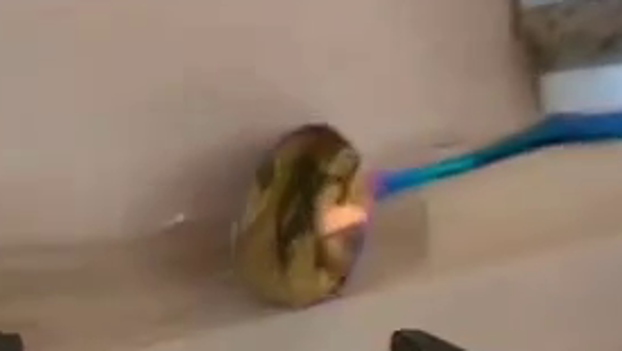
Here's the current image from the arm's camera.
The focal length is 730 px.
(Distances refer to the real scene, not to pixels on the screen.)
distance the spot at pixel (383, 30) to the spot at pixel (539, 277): 11 centimeters
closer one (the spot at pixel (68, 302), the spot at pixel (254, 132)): the spot at pixel (68, 302)
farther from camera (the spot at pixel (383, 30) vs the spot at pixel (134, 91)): the spot at pixel (383, 30)
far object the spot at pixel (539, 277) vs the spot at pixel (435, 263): the spot at pixel (539, 277)
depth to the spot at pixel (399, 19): 22 centimeters
